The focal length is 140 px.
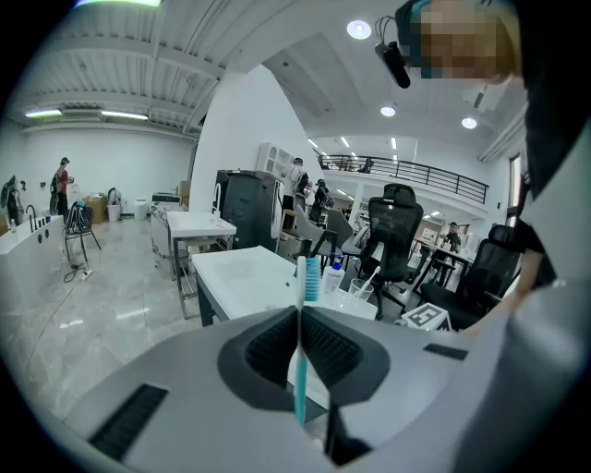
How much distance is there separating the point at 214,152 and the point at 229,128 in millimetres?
374

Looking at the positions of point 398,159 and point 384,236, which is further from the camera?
point 398,159

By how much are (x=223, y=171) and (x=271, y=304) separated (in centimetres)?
169.1

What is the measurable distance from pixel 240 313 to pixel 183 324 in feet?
3.40

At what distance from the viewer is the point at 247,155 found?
7.849 feet

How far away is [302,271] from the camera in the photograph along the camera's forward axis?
106 mm

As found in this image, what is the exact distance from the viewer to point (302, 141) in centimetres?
334.3

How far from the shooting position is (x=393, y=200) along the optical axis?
0.93m

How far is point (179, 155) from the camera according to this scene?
9.423 feet

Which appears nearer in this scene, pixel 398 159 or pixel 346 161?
pixel 398 159

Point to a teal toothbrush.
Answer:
(300, 379)

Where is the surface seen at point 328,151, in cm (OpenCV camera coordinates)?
(157.2, -410.5, 603.9)

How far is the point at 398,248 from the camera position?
98.6cm

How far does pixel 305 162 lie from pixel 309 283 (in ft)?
13.69

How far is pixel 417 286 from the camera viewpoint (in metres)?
1.57

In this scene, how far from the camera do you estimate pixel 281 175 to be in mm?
2994

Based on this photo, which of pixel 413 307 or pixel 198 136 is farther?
pixel 198 136

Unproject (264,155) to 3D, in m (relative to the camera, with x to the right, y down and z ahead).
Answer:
(-0.629, -1.634, 2.538)
